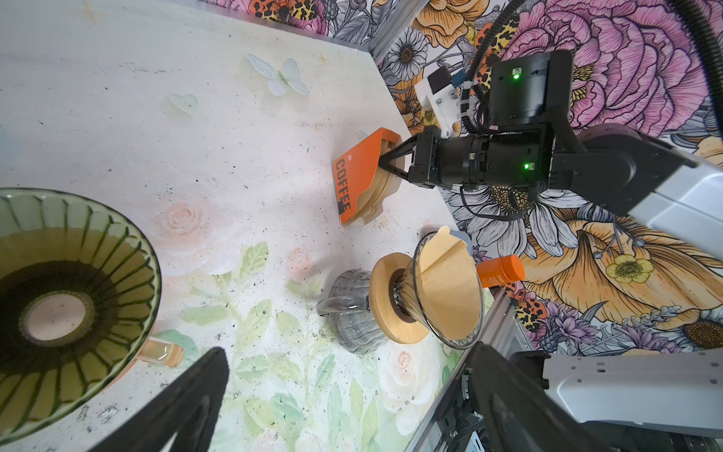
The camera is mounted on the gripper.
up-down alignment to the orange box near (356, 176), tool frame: down 4.4 cm
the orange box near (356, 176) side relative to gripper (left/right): right
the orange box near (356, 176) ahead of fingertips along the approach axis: 34.3 cm
